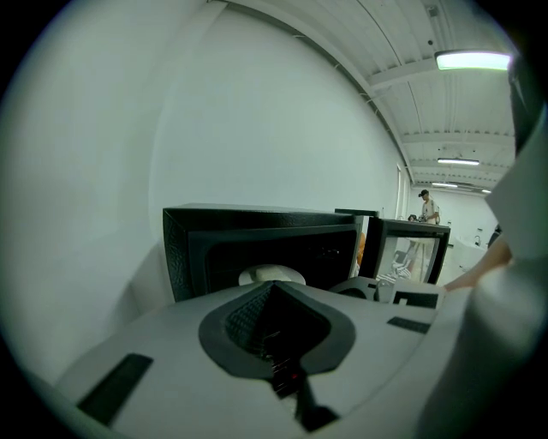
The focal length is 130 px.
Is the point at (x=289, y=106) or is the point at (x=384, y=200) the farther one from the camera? the point at (x=384, y=200)
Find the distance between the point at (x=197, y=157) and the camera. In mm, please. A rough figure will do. 488 mm
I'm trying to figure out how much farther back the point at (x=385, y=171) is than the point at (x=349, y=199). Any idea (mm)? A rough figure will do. 462 mm
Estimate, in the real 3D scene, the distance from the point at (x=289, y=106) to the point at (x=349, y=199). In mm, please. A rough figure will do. 898 mm
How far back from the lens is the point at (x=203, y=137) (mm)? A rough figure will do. 484 mm
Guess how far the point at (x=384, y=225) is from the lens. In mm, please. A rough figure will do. 237 mm
